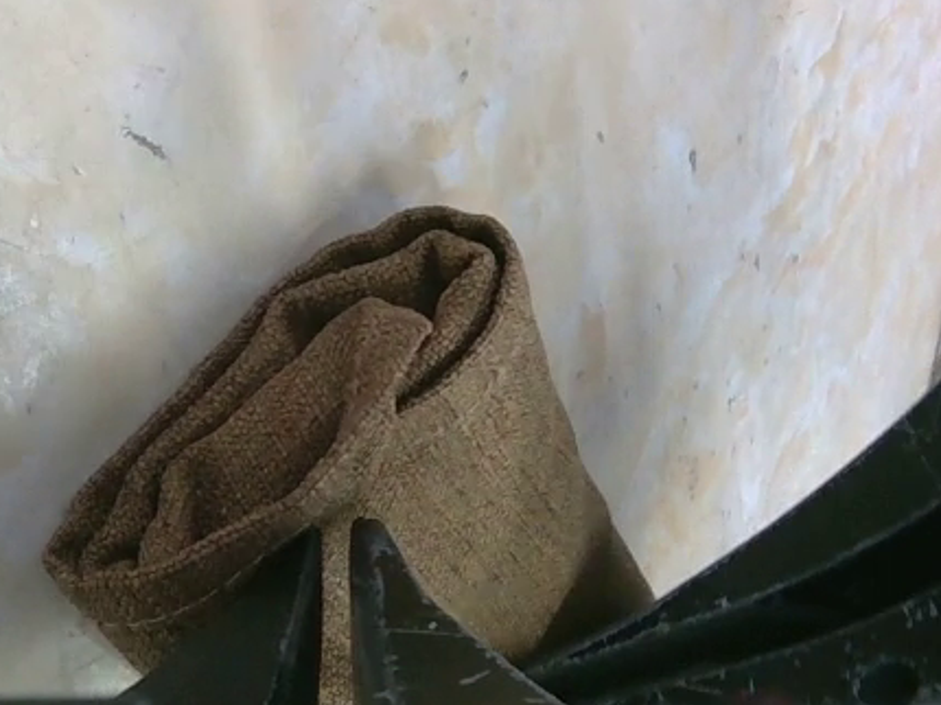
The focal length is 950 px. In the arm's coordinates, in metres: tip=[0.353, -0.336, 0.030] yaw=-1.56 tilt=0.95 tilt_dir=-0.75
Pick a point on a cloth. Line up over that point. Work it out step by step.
Cloth: pixel (368, 408)
Where the gripper would land: (279, 522)
Offset right in the picture: about -0.006 m (measured in the arm's xy plane; from this camera angle, the point appears right of the landing spot)
Offset up in the picture: about 0.024 m
Picture right, in the arm's axes = (cos(yaw), sin(yaw)) = (cos(-1.56), sin(-1.56)) = (0.011, -1.000)
Picture up, in the arm's axes = (-sin(yaw), cos(yaw)) = (1.000, 0.011)
Move = offset right * picture right + offset up * picture up = -0.006 * (0.011, -1.000) + 0.024 * (1.000, 0.011) = (0.024, 0.006) m
Target = tip + move = (0.353, -0.336) + (0.024, 0.006) = (0.377, -0.330) m
Length of the move = sqrt(0.024^2 + 0.006^2) = 0.025 m
Lined up before moving (within 0.02 m)? 0.025 >= 0.02, so no
